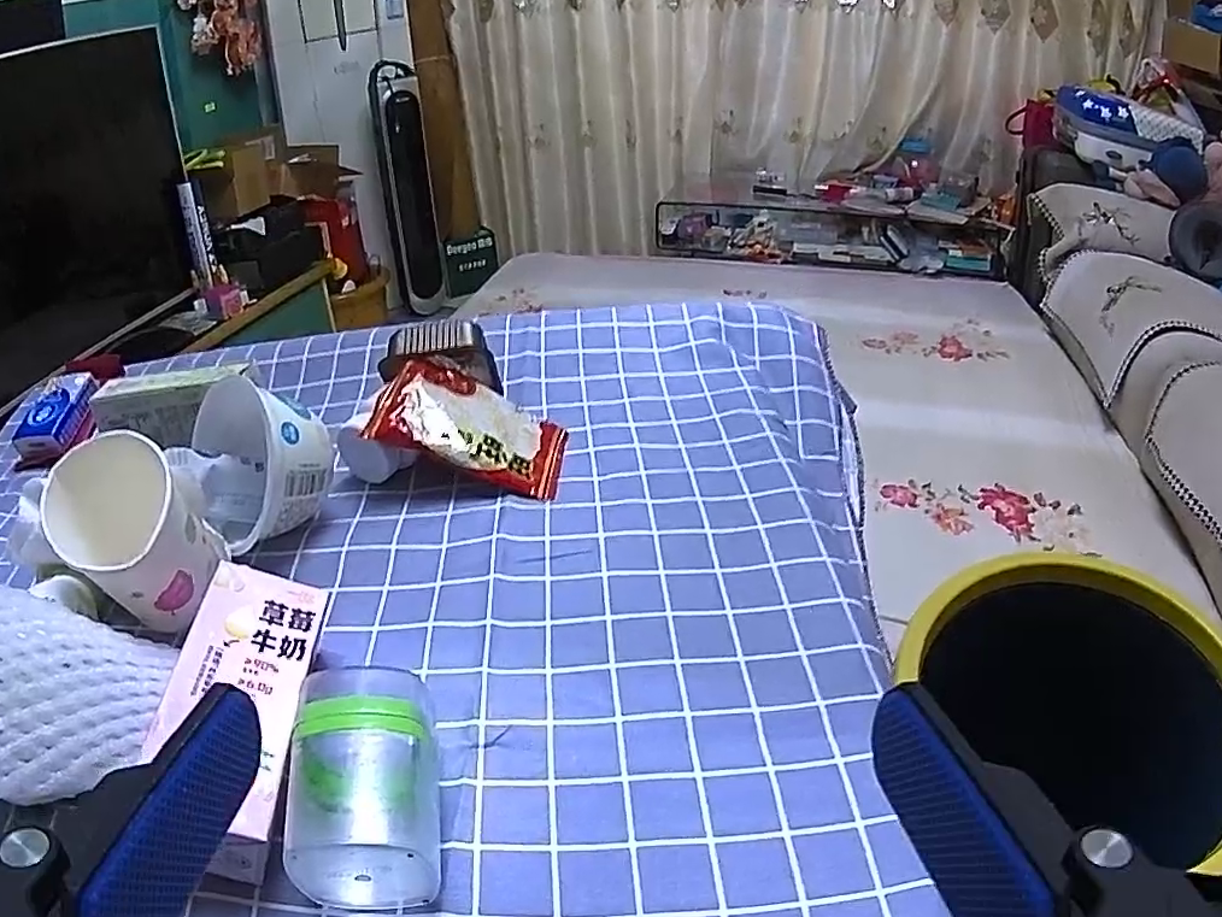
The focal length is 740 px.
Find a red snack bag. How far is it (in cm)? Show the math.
Pixel: (440, 411)
Edges: (383, 392), (562, 457)
Span in pixels = √((562 − 383)² + (457 − 392)²) = 190 px
Actual span ≈ 11.0 cm
Distance from the camera = focal length × actual span ÷ span in pixels = 740 × 11.0 ÷ 190 = 42.8 cm
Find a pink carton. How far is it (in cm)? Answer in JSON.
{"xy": [253, 634], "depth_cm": 26.8}
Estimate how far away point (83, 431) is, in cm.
51.4
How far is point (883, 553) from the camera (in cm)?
111.7
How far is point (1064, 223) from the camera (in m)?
1.674
